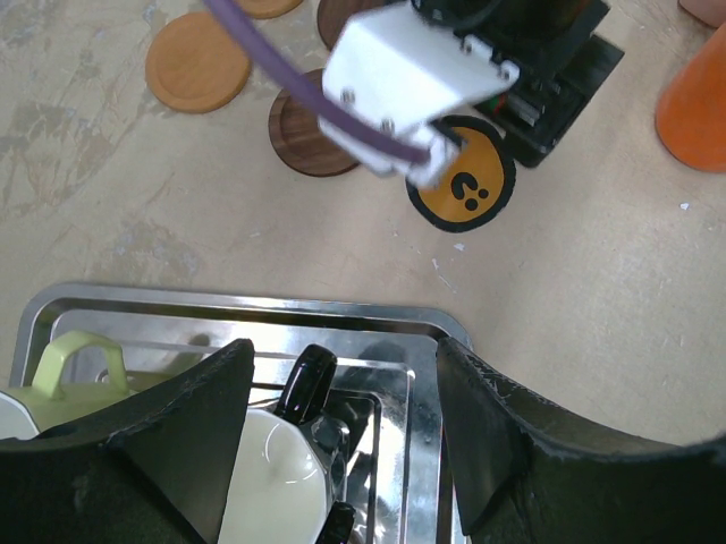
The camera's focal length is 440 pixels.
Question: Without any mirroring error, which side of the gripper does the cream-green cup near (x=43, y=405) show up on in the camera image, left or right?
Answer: left

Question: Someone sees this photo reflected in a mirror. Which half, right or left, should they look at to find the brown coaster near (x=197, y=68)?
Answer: right

